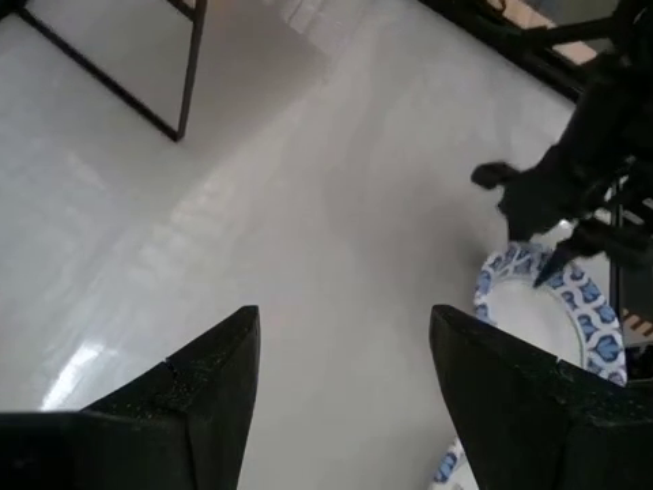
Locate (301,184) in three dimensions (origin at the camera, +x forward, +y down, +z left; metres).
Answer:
(0.454, -0.062, 0.026)

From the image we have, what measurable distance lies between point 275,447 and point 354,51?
48.1 cm

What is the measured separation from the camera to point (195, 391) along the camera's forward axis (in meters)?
0.06

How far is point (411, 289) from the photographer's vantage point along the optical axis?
44.7 centimetres

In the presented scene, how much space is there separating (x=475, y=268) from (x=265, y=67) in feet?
1.08

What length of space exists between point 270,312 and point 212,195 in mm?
123

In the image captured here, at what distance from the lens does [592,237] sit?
0.42 m

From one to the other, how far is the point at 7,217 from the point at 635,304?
210.5 centimetres

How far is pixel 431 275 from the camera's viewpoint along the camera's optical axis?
0.46 meters

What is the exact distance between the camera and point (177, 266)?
1.207 feet

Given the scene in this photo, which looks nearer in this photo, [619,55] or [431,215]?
[619,55]

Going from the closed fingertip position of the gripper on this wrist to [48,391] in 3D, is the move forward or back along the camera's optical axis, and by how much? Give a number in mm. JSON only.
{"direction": "forward", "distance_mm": 185}

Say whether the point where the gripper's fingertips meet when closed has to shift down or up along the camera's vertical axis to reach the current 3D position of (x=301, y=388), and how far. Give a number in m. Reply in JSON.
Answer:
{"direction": "down", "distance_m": 0.099}

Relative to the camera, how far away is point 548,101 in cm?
70.8

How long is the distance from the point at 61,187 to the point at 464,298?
1.302ft

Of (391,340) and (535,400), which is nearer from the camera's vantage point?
(535,400)

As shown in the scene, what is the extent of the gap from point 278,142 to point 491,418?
0.42 meters

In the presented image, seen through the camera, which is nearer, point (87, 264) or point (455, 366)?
point (455, 366)

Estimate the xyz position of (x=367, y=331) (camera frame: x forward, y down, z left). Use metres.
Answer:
(0.409, 0.080, -0.038)

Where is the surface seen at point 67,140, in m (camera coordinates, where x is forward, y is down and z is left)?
(0.376, -0.092, 0.228)

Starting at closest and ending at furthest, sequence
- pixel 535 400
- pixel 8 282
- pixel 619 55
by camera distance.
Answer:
pixel 535 400 < pixel 8 282 < pixel 619 55

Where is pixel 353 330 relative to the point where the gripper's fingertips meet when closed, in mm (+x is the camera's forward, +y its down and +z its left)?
(294, 57, -19)

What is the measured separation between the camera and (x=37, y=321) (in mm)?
310

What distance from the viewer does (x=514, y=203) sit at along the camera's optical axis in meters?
0.42

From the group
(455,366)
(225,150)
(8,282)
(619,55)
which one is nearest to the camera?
(455,366)

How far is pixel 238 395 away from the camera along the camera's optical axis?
8.3 cm

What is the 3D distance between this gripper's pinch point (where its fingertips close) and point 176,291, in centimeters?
28.1
